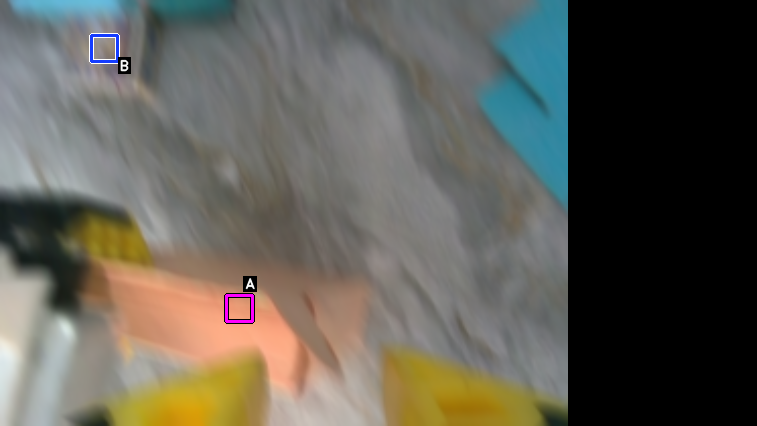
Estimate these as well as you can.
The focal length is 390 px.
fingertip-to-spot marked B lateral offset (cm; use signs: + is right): -17.6
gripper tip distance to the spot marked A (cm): 8.5
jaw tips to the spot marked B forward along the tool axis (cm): 27.8
